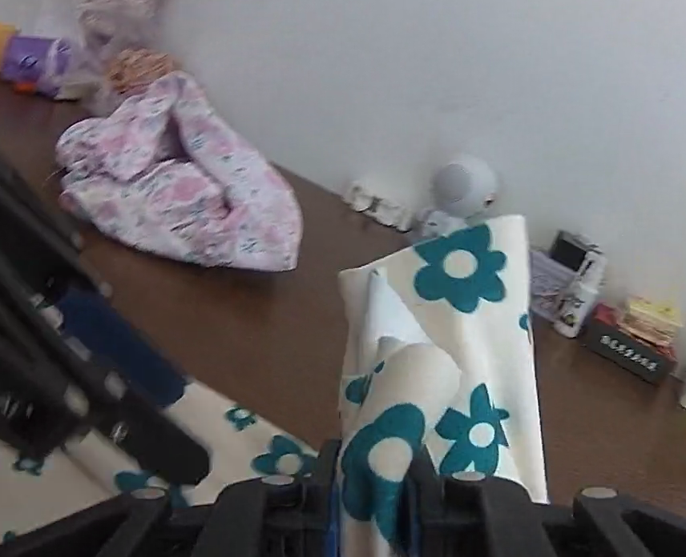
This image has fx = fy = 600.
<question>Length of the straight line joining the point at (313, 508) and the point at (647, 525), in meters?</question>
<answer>0.055</answer>
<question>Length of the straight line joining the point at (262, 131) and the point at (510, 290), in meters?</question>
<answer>0.807</answer>
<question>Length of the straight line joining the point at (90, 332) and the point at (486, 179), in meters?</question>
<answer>0.591</answer>
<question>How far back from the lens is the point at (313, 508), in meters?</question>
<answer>0.097</answer>
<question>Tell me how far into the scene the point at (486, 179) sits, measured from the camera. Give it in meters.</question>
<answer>0.706</answer>
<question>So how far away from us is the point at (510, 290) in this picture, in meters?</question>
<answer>0.156</answer>
